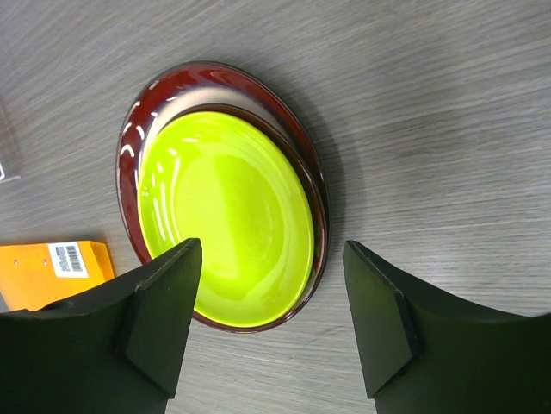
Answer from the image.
[request] How far should I advance the hand so its fingertips are level with the lime green plate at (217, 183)? Tell me briefly.
[reply] 76 millimetres.
[request] How far should I advance the hand so its fingertips are level with the white barcode label? Tell me briefly.
[reply] 112 millimetres.
[request] lateral offset of the lime green plate from the end effector's fingertips. Reply in plain English.
[reply] Roughly 38 millimetres to the left for the lime green plate.
[request] How far to the side of the end effector does the white barcode label lie? Tell me briefly.
[reply] Around 236 millimetres to the left.
